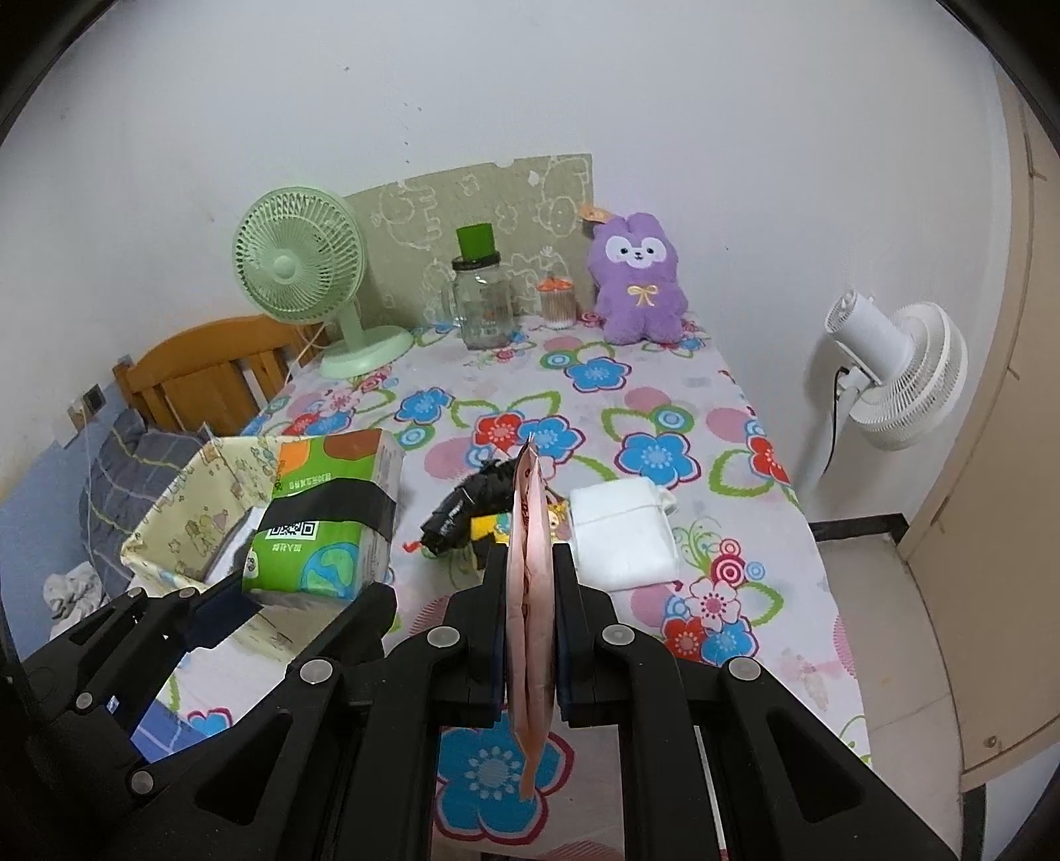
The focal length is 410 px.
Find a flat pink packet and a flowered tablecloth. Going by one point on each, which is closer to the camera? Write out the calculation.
Flat pink packet: at (529, 597), depth ≈ 8.9 cm
Flowered tablecloth: at (663, 457), depth ≈ 37.2 cm
Depths: 8.9 < 37.2
Closer: flat pink packet
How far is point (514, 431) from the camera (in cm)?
43.3
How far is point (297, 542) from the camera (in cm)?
12.4
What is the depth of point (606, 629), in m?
0.080
